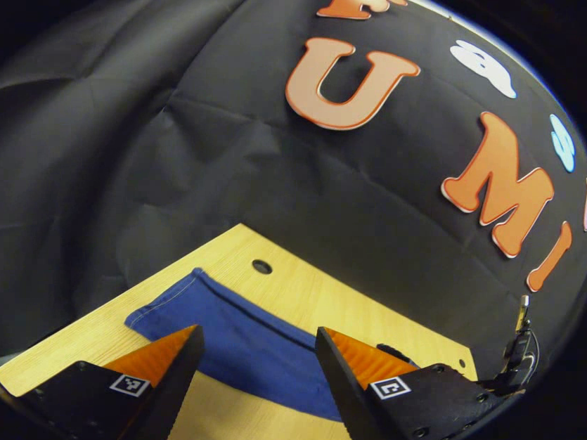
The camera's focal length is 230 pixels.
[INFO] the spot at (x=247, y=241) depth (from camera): 670 mm
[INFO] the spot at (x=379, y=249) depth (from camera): 603 mm
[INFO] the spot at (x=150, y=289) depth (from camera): 327 mm
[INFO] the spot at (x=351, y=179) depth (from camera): 553 mm
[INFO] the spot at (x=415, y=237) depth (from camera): 553 mm
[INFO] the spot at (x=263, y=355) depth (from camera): 313 mm
